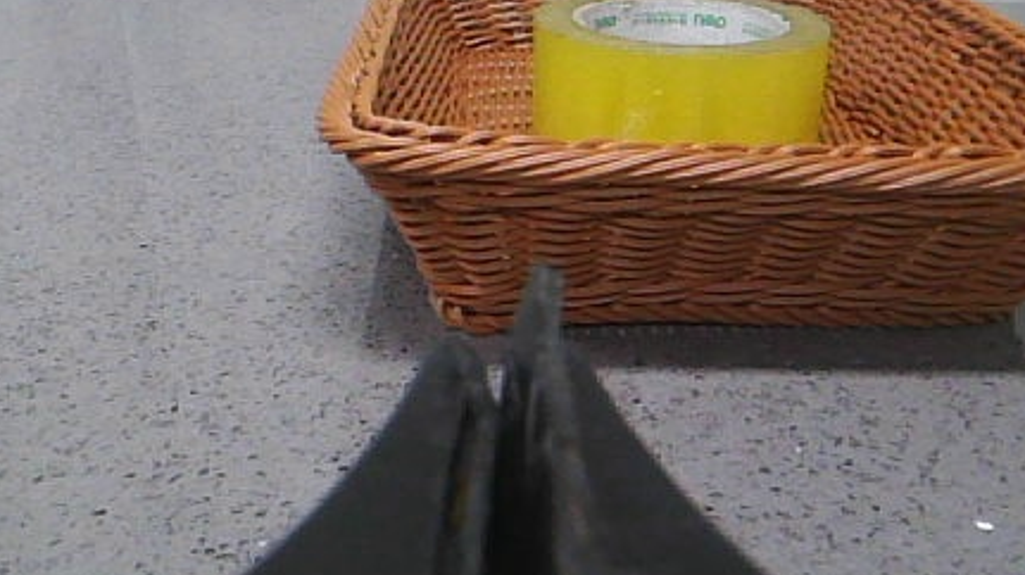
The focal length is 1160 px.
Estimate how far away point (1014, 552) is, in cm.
25.5
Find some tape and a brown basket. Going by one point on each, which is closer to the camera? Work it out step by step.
Tape: at (674, 67), depth ≈ 39.4 cm
Brown basket: at (981, 158), depth ≈ 29.9 cm
Compare the depths: 29.9 < 39.4
Answer: brown basket
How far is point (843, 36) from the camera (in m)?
0.550
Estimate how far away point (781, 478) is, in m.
0.278
